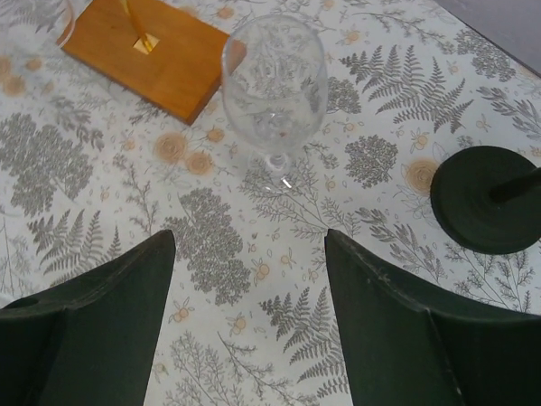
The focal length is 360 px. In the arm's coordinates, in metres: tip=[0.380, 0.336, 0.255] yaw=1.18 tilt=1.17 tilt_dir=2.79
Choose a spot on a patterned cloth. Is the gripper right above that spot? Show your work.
Patterned cloth: at (78, 170)
Where the gripper would land: (273, 277)
Offset right in the image ≈ -0.233 m
Offset up in the image ≈ 0.126 m
Image right, in the arm's axes = (cos(yaw), sin(yaw)) = (cos(1.18), sin(1.18)) = (0.381, 0.925)
Image up, in the arm's axes = (-sin(yaw), cos(yaw)) = (-0.925, 0.381)
Move = offset right * image right + offset up * image up = -0.233 * (0.381, 0.925) + 0.126 * (-0.925, 0.381) = (-0.205, -0.168) m
Goal = tip + move = (0.380, 0.336) + (-0.205, -0.168) = (0.175, 0.168) m
Distance to move = sqrt((-0.205)^2 + (-0.168)^2) = 0.265 m
Lined up (within 0.02 m)? 0.265 >= 0.02, so no
